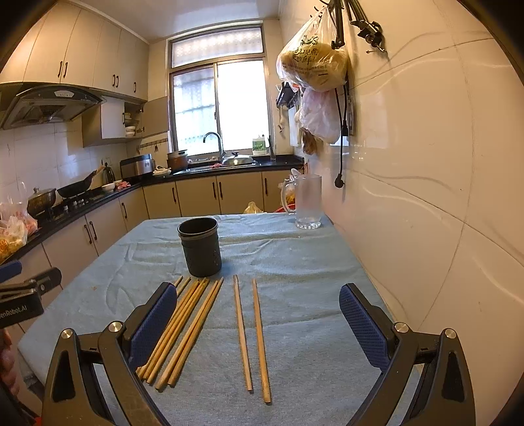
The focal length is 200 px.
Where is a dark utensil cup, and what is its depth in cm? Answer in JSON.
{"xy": [199, 234], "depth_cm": 35.3}
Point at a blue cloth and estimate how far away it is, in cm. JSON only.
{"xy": [321, 373], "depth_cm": 18.5}
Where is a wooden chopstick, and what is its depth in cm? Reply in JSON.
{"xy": [235, 278], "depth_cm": 37.9}
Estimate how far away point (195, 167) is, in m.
2.033
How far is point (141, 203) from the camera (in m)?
1.588
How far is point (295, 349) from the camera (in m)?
0.225
